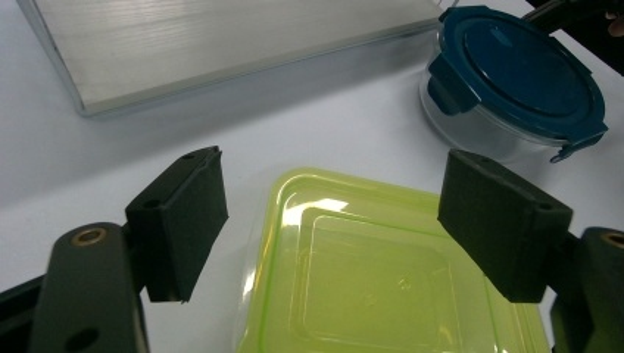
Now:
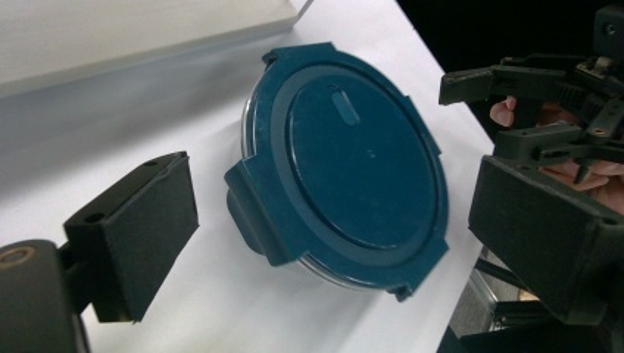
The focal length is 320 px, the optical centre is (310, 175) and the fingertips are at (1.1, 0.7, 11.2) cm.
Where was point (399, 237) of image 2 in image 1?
[567, 108]
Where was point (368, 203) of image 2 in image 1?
[536, 89]
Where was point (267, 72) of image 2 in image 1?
[445, 19]
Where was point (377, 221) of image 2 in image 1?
[547, 98]
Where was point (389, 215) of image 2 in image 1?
[554, 96]
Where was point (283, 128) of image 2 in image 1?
[462, 46]
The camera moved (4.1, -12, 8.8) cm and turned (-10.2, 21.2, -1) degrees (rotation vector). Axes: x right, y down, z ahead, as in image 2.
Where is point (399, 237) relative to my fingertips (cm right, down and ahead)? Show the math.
Match in image 1: (567, 108)
Lens distortion: small
With the camera's turn undone = (567, 108) rotated by (10.2, -21.2, 1) degrees = (420, 67)
Parallax in y = 67 − 237 = -170 px
Pixels from centre = 67 − 175 = -108 px
Depth = (focal length × move down − pixels from centre × move ahead) ÷ parallax = (320 × (-12) − (-108) × 8.8) ÷ (-170) = (-3840 − (-950.4)) ÷ (-170) = -2889.6 ÷ (-170) = 17.0 cm
Right of the camera = (x − centre x) × depth ÷ focal length = (399 − 310) × 17.0 ÷ 320 = 4.7 cm
Down from the camera = (y − centre y) × depth ÷ focal length = (237 − 175) × 17.0 ÷ 320 = 3.3 cm
From the fingertips = (right, down, depth) − fingertips = (4.7, 3.3, 17.0) − (1.1, 0.7, 11.2) = (3.6, 2.6, 5.8) cm
Would the fingertips close on that exact spot? no
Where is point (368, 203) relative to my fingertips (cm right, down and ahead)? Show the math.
Match in image 1: (536, 89)
Lens distortion: small
With the camera's turn undone = (536, 89) rotated by (10.2, -21.2, 1) degrees = (399, 47)
Parallax in y = 47 − 203 = -156 px
Pixels from centre = 47 − 175 = -128 px
Depth = (focal length × move down − pixels from centre × move ahead) ÷ parallax = (320 × (-12) − (-128) × 8.8) ÷ (-156) = (-3840 − (-1126.4)) ÷ (-156) = -2713.6 ÷ (-156) = 17.4 cm
Right of the camera = (x − centre x) × depth ÷ focal length = (368 − 310) × 17.4 ÷ 320 = 3.2 cm
Down from the camera = (y − centre y) × depth ÷ focal length = (203 − 175) × 17.4 ÷ 320 = 1.5 cm
From the fingertips = (right, down, depth) − fingertips = (3.2, 1.5, 17.4) − (1.1, 0.7, 11.2) = (2.1, 0.8, 6.2) cm
Would the fingertips close on that exact spot? no
